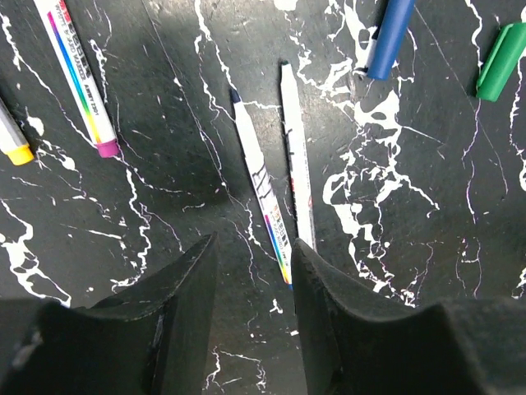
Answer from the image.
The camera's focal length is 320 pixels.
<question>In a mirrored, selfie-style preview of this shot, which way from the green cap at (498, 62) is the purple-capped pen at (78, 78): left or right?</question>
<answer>right</answer>
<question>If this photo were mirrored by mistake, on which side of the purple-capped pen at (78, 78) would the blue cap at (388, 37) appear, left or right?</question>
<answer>left</answer>
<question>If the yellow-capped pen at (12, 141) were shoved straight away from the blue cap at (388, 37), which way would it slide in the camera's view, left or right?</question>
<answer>left</answer>
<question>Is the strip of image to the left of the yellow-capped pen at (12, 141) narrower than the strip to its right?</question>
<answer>yes</answer>
